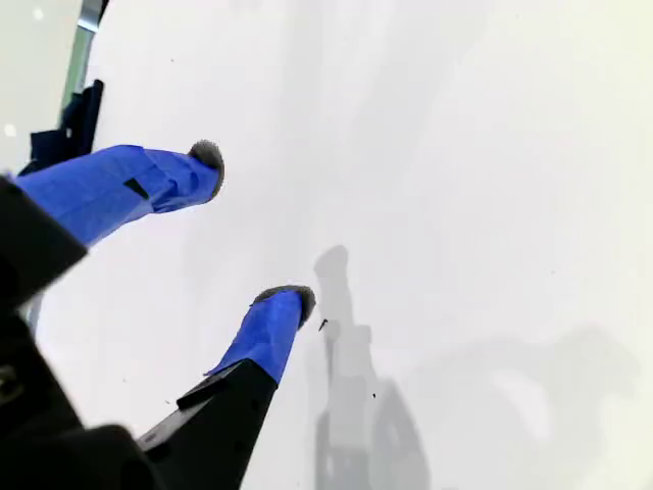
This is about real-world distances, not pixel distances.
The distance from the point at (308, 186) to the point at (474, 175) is 8.6 cm.
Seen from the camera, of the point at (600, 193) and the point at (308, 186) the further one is the point at (308, 186).
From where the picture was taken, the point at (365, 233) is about 18.3 cm away.
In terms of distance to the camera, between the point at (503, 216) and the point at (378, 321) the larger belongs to the point at (378, 321).
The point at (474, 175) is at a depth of 15.2 cm.
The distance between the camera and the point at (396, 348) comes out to 16.2 cm.
